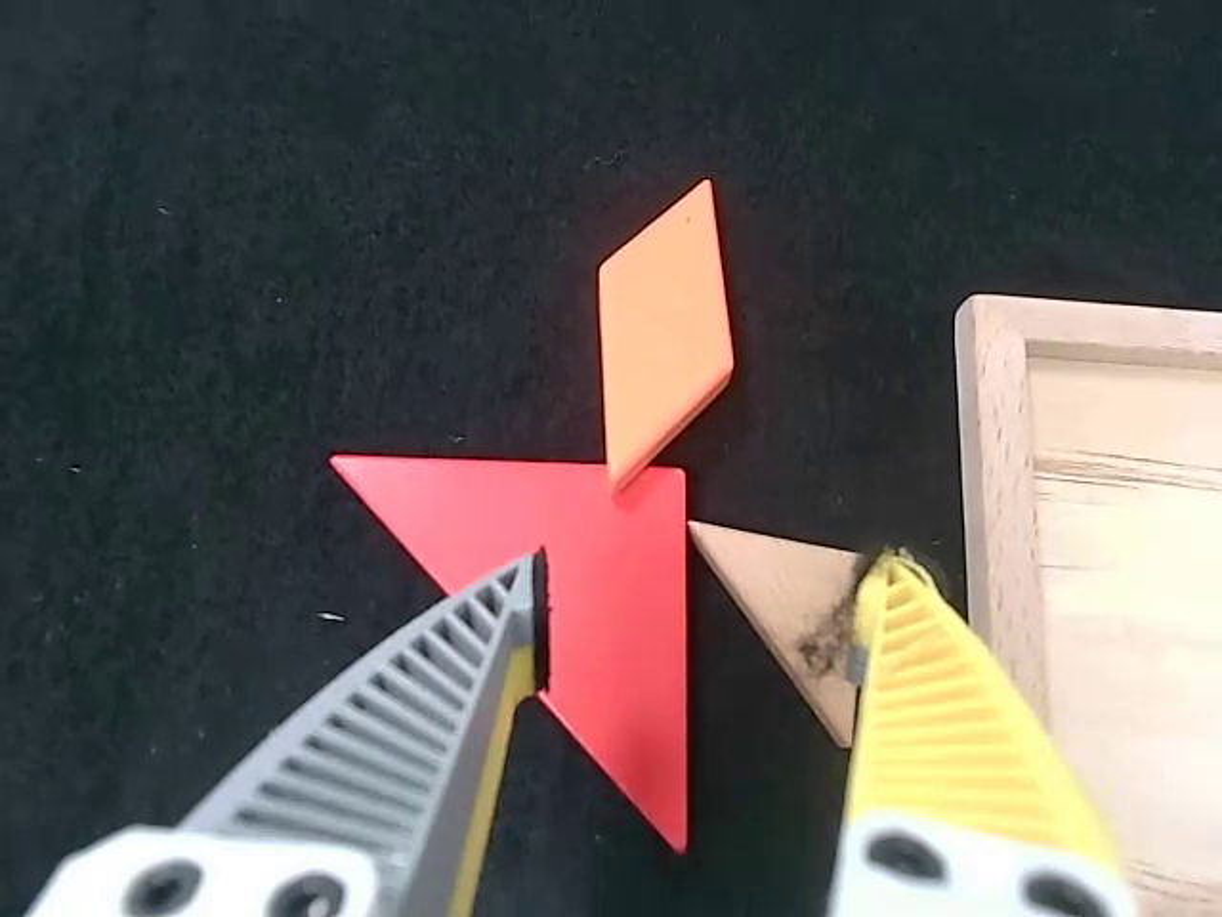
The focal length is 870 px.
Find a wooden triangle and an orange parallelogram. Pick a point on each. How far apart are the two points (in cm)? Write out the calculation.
Wooden triangle: at (789, 597), depth ≈ 16.5 cm
Orange parallelogram: at (665, 327), depth ≈ 17.7 cm
Gap across the image ≈ 5.7 cm
Depth gap = 17.7 - 16.5 = 1.2 cm
Total distance = √(gap across the image² + depth gap²) = √(5.7² + 1.2²) = 5.8 cm
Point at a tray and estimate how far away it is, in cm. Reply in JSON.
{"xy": [999, 480], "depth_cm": 16.9}
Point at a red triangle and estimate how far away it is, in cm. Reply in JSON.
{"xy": [581, 574], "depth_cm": 16.5}
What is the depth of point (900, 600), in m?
0.125
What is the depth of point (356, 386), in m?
0.180
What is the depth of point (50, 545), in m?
0.169
